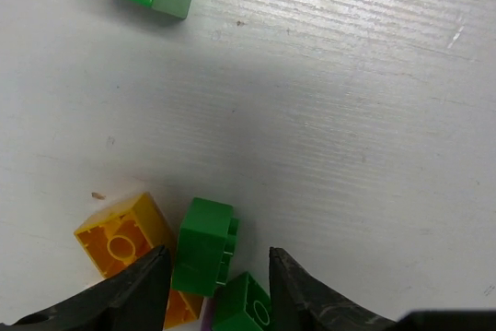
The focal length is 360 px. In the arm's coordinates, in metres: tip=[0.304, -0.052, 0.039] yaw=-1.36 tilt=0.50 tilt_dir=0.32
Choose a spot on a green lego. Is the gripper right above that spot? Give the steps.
Green lego: at (206, 243)
Where the gripper would land: (218, 255)
Offset right in the picture ≈ -0.005 m
Offset up in the picture ≈ 0.006 m
Picture right, in the arm's axes = (cos(yaw), sin(yaw)) = (cos(-1.36), sin(-1.36)) = (0.209, -0.978)
Picture up, in the arm's axes = (-sin(yaw), cos(yaw)) = (0.978, 0.209)
Move = offset right * picture right + offset up * picture up = -0.005 * (0.209, -0.978) + 0.006 * (0.978, 0.209) = (0.005, 0.006) m
Target = tip + move = (0.304, -0.052) + (0.005, 0.006) = (0.309, -0.046) m
Length of the move = sqrt(0.005^2 + 0.006^2) = 0.008 m
Lined up (within 0.02 m)? 0.008 < 0.02, so yes
